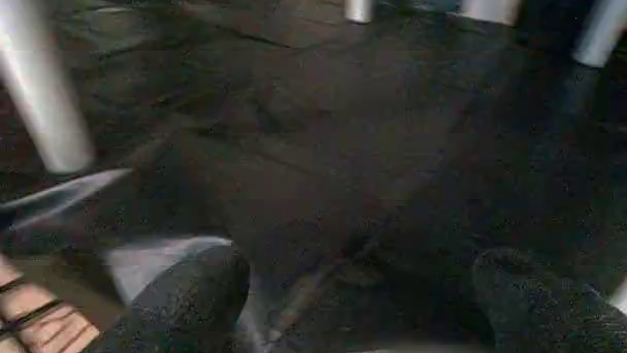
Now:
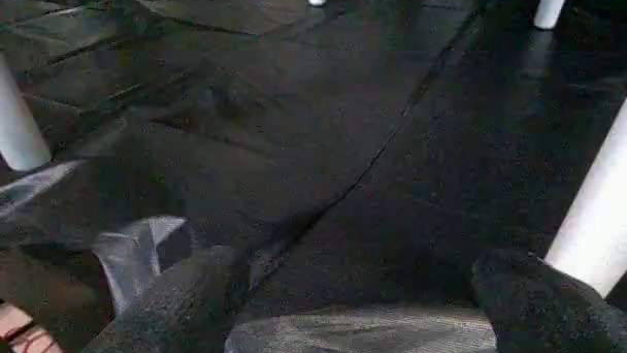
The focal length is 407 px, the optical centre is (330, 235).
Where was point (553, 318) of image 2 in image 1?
on the gripper
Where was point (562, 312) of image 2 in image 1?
on the gripper
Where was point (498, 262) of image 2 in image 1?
on the gripper
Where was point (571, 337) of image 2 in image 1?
on the gripper
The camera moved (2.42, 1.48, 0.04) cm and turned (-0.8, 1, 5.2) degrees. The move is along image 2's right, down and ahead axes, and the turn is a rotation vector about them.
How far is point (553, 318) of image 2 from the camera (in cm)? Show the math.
Same point in image 1: it moves with the camera, so can't triangulate
Estimated depth ~ 7.1 cm
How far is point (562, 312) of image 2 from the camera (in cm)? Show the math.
Same point in image 1: it moves with the camera, so can't triangulate
Estimated depth ~ 7.0 cm
